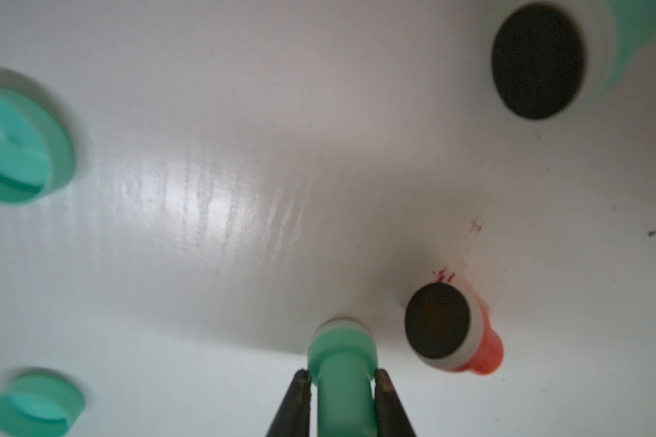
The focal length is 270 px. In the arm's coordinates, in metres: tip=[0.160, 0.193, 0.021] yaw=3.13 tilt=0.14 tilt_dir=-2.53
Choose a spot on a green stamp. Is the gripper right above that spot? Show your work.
Green stamp: at (342, 415)
Where the gripper would land: (344, 389)
Gap right in the image ≈ -0.002 m
Gap up in the image ≈ 0.011 m (measured parallel to the ground, though from here the point appears below the landing spot)
Image right, in the arm's axes = (cos(yaw), sin(yaw)) = (cos(3.13), sin(3.13)) = (-1.000, 0.012)
Image up, in the arm's axes = (-sin(yaw), cos(yaw)) = (-0.012, -1.000)
Move = gap right × image right + gap up × image up = -0.002 × (-1.000, 0.012) + 0.011 × (-0.012, -1.000) = (0.002, -0.011) m
Goal = tip + move = (0.160, 0.193) + (0.002, -0.011) = (0.162, 0.182) m
Distance to move = √(0.002² + (-0.011)²) = 0.011 m
Lined up (within 0.02 m)? 0.011 < 0.02, so yes
